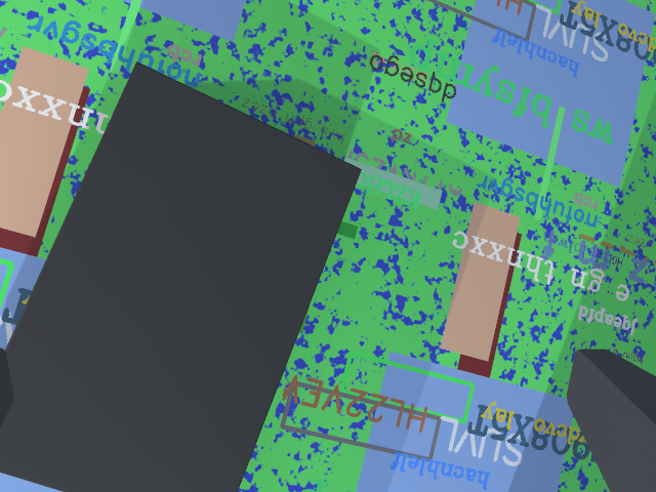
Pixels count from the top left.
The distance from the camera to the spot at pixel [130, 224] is 278 mm.
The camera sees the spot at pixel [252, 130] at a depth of 297 mm.
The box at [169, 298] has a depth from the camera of 281 mm.
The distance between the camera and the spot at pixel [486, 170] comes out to 374 mm.
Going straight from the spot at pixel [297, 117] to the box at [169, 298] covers 119 mm.
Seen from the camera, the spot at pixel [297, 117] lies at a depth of 341 mm.
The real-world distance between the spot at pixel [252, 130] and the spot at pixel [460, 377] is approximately 176 mm.
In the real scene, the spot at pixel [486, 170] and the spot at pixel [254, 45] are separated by 145 mm, point to point.
